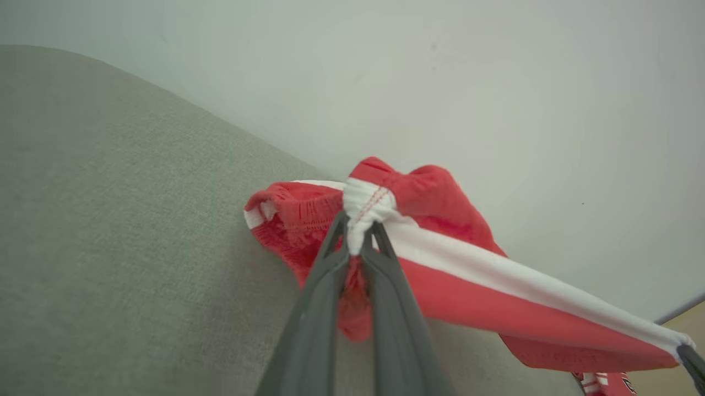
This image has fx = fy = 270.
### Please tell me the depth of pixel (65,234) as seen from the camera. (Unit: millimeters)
144

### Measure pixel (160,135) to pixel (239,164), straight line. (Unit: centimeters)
7.5

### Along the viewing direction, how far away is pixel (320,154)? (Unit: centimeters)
53.2

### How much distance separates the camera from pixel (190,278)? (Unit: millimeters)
164

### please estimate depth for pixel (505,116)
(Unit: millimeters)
517

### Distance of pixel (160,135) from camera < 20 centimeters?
no

